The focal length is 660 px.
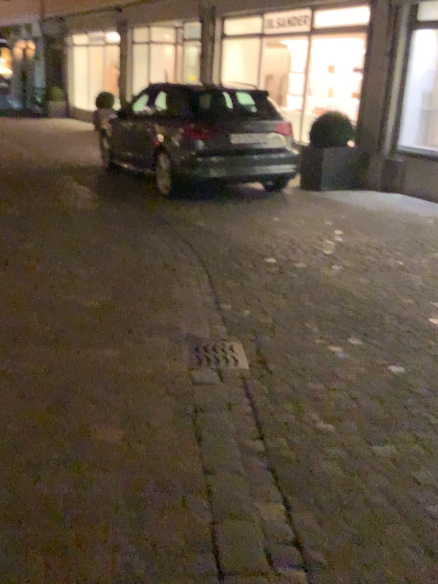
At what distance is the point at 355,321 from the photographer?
4.11 meters

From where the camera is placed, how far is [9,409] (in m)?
2.78

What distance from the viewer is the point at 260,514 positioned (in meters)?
2.23

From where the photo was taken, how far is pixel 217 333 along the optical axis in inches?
153

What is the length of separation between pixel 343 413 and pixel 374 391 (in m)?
0.29

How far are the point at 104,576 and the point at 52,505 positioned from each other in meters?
0.38

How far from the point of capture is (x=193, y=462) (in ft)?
8.21

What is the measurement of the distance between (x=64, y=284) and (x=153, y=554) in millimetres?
2782

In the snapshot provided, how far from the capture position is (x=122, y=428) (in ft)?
8.87

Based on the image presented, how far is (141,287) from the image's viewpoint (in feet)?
15.0

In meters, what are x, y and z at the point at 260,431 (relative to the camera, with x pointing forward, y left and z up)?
(2.77, -0.18, -0.59)

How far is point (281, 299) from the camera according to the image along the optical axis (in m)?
4.50

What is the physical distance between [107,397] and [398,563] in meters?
1.46

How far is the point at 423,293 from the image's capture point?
15.3ft

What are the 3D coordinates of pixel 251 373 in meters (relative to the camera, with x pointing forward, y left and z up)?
(3.35, -0.17, -0.41)

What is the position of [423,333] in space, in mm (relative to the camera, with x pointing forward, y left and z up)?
(3929, -1222, -247)
